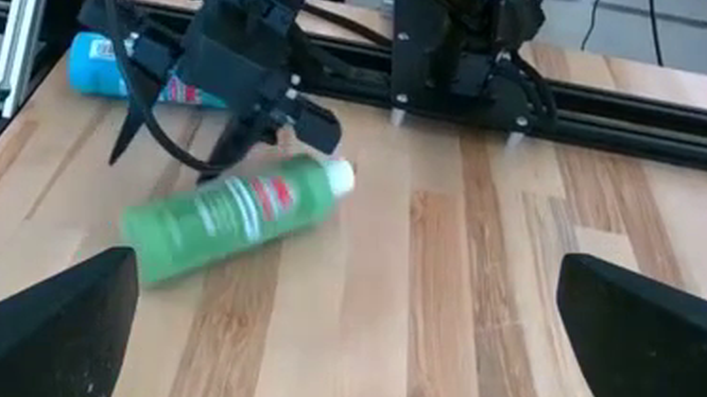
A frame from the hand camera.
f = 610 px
how far away is the spot at <51, 171> from the camera in this shot
I need it in cm. Reply in plain English.
Answer: Depth: 42.9 centimetres.
Work out whether the spot at <405, 50> or the spot at <263, 280> is the more distant one. Reply in plain English.
Answer: The spot at <405, 50> sits farther back.
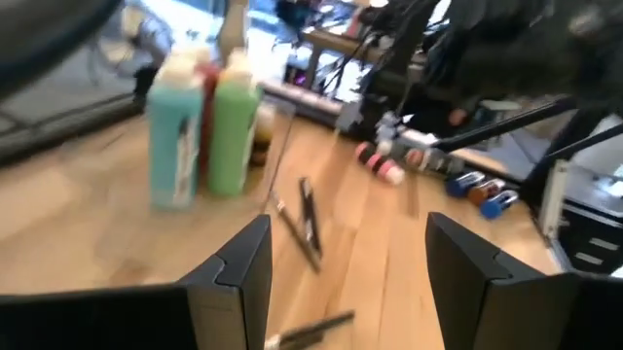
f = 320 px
how far away is the spot at <85, 59> from the camera in this shot
I need it in cm. Reply in plain English.
Answer: Depth: 268.5 centimetres.
Work out whether the spot at <234, 227> or the spot at <562, 109> is the more distant one. Reply in plain English.
Answer: The spot at <562, 109> sits farther back.
